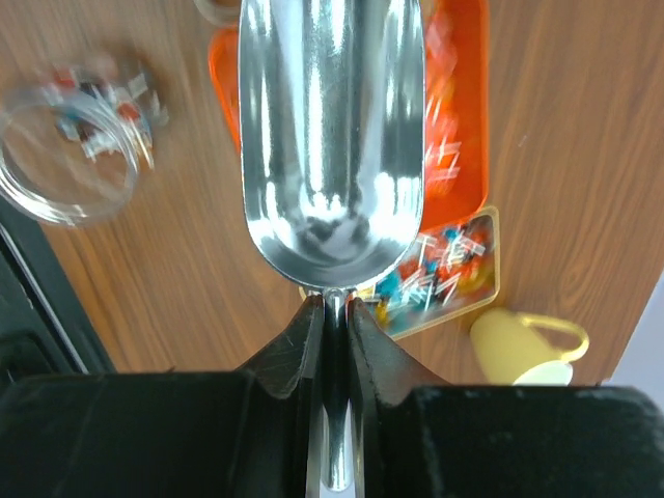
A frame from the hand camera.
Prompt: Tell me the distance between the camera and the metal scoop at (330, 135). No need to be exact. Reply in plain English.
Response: Roughly 121 mm.

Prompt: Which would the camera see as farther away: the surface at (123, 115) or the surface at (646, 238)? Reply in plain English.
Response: It's the surface at (646, 238).

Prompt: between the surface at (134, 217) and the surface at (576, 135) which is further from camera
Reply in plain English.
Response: That's the surface at (576, 135).

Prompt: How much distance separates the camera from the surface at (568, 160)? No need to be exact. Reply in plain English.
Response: About 416 mm from the camera.

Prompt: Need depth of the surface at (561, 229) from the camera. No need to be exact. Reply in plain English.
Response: About 467 mm from the camera.

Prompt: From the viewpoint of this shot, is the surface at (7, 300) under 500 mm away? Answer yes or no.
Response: Yes

